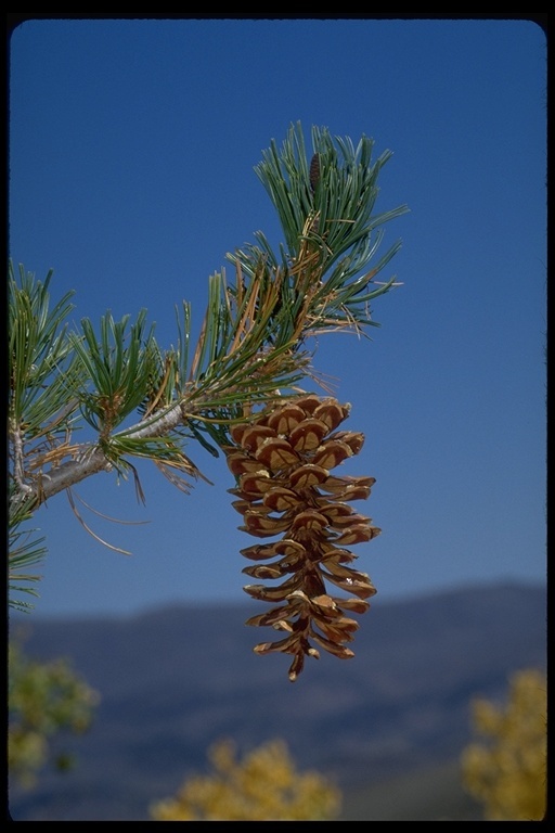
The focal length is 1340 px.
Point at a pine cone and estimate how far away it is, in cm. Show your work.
Position in the image: (302, 523)
Edge pixels: (289, 401), (315, 655)
Size in the image = sqrt((315 - 289)^2 + (655 - 401)^2) = 255 px
Actual size: about 11.3 cm
Distance from the camera = focal length * actual size / size in the image = 1340 * 11.3 / 255 = 59.4 cm
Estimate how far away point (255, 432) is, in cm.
59.2
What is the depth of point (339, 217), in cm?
63.4
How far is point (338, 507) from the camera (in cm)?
59.1
